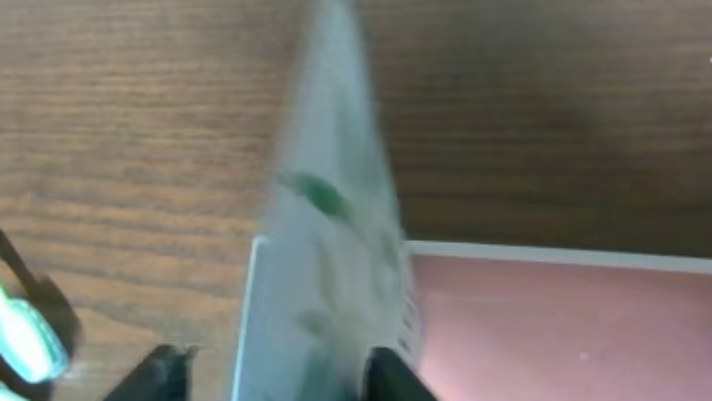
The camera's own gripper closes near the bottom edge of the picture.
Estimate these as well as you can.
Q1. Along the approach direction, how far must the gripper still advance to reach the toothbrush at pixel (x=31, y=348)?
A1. 12.8 cm

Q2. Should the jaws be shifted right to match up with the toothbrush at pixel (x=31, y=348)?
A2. no

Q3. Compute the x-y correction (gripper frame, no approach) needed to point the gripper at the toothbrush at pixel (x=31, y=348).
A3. 9.8 cm left / 10.0 cm down

